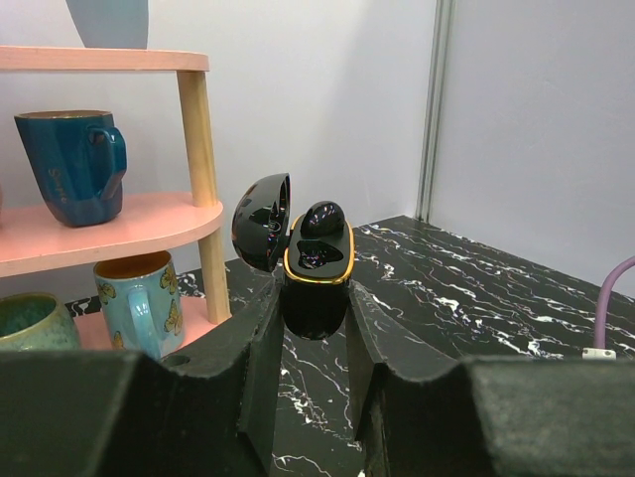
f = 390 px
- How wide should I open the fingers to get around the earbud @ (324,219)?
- around 1.5 centimeters
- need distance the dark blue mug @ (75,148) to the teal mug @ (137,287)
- around 14.8 centimeters
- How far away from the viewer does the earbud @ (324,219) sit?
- around 13.7 centimeters
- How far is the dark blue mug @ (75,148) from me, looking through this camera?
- around 35.9 centimeters
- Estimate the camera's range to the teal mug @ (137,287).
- around 40.6 centimeters
